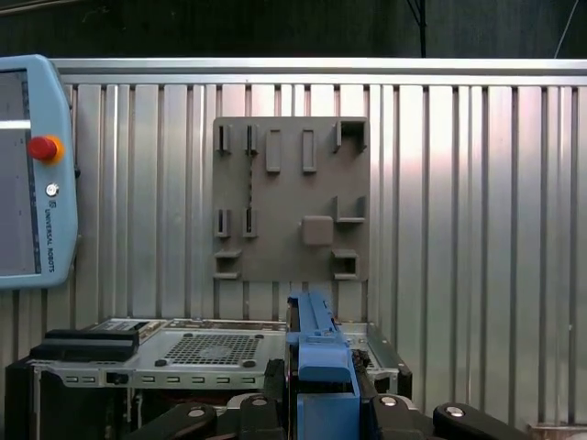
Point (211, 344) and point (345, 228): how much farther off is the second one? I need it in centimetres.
around 9.4 cm
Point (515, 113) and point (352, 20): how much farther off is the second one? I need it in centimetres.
around 81.6 cm
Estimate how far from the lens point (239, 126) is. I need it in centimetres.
around 47.7 cm
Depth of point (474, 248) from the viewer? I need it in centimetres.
around 48.2 cm
